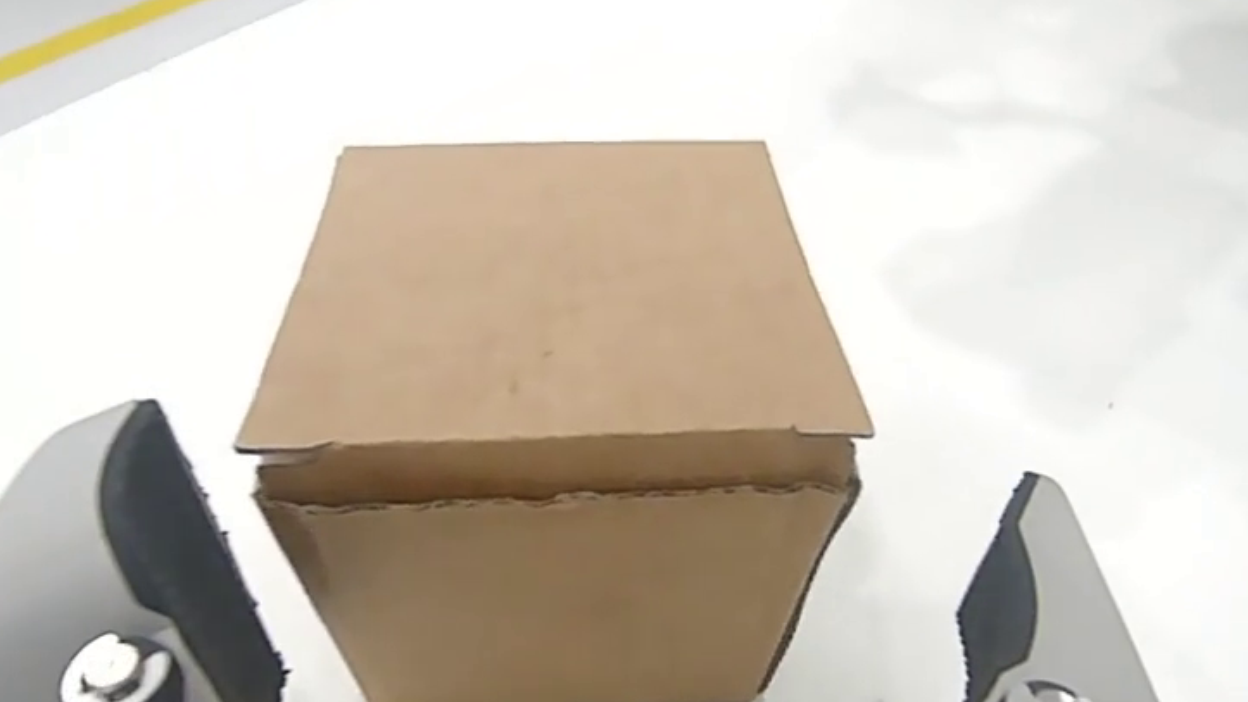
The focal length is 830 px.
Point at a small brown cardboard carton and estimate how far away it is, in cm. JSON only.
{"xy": [556, 413], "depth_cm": 10.9}
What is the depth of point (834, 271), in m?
0.257
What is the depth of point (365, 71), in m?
0.327
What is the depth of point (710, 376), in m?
0.114
